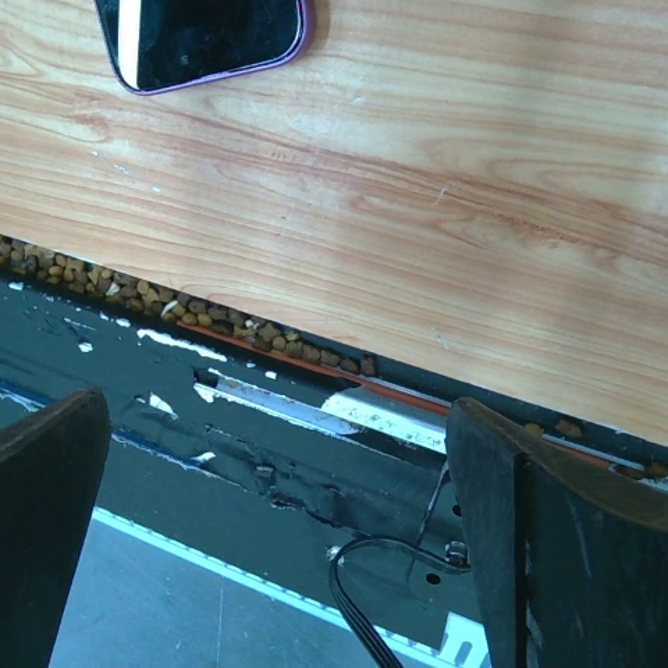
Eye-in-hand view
What's the straight-line gap from fingertip to the phone?
118 mm
